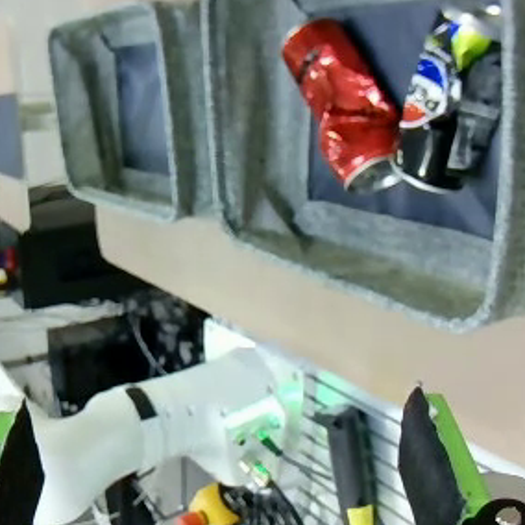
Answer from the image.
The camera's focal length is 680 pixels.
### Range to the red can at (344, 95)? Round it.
46 centimetres

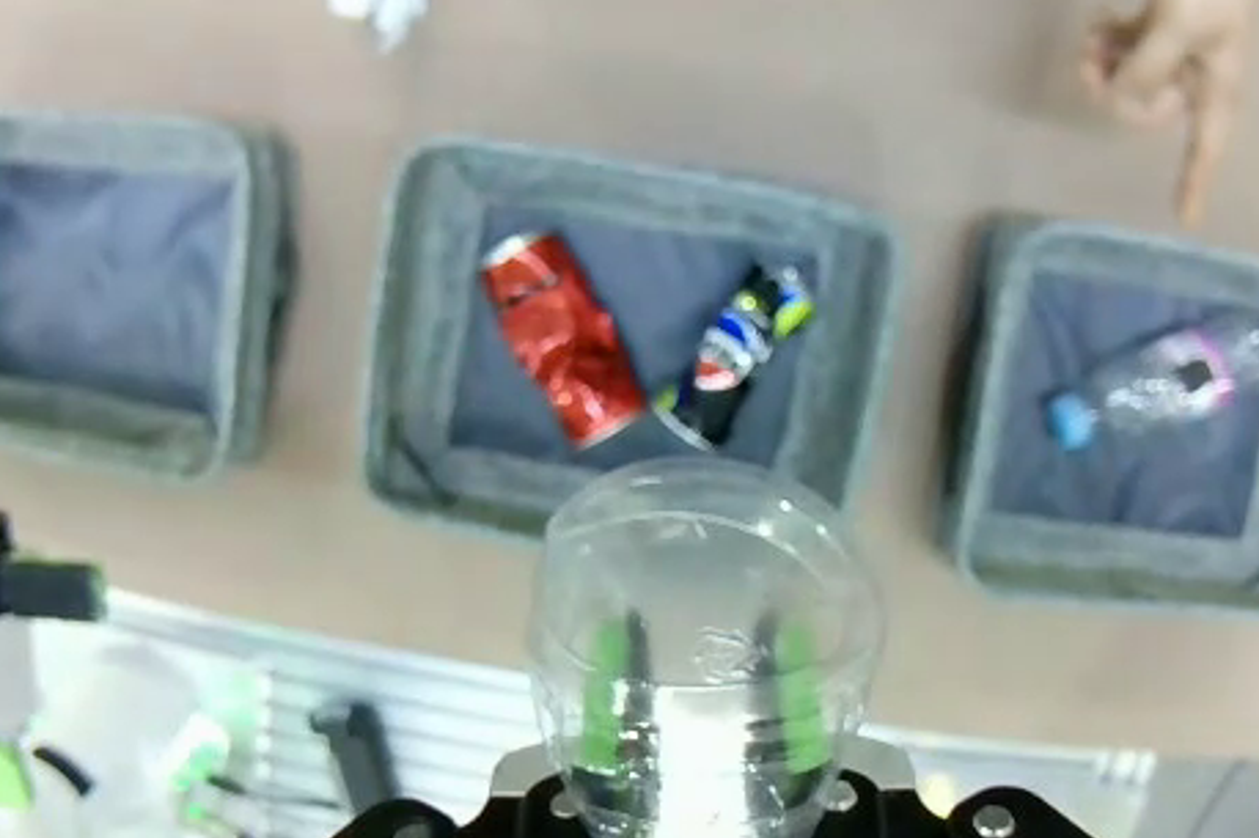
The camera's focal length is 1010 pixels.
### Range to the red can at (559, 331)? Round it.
58 centimetres

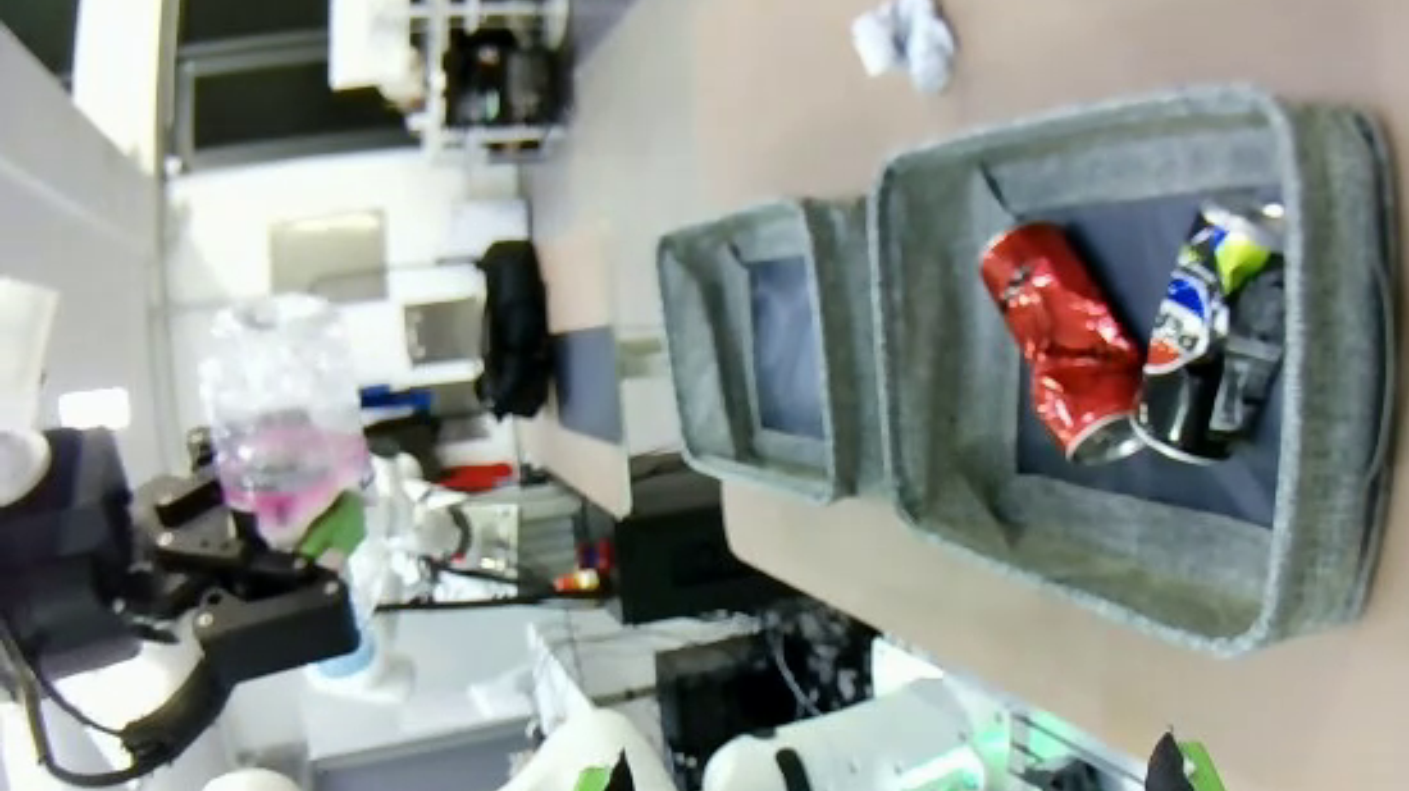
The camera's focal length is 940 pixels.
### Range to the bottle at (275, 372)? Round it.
29 centimetres

